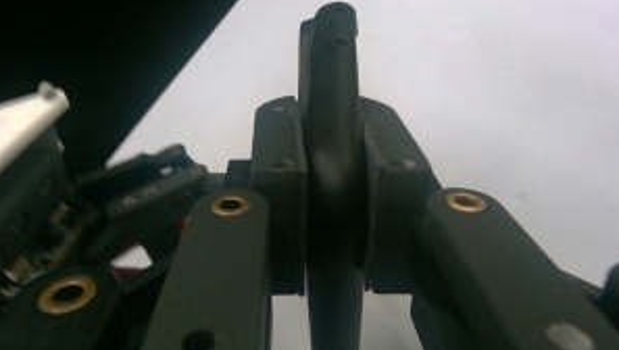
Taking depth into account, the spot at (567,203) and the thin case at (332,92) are 18.6 cm apart.
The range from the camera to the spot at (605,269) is 21.2 cm.
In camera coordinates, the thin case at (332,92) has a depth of 9.8 cm.
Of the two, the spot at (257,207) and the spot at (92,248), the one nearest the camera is the spot at (257,207).
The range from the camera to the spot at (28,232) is 17.7 cm.
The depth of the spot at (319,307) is 10.1 cm.
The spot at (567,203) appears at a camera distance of 23.3 cm.
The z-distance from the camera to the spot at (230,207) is 7.8 cm.
